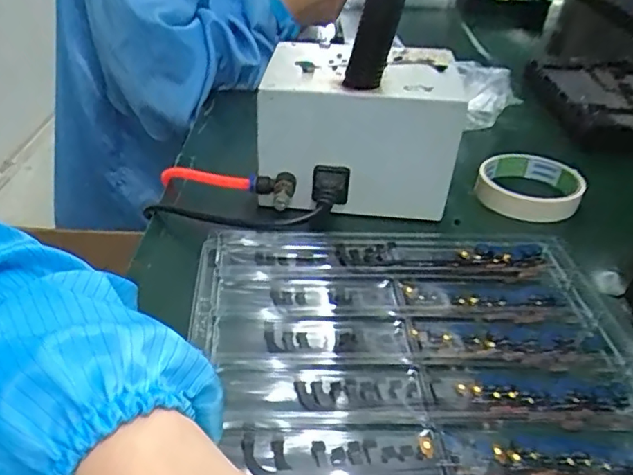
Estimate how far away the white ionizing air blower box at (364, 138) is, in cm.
47.0
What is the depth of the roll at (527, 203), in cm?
49.6
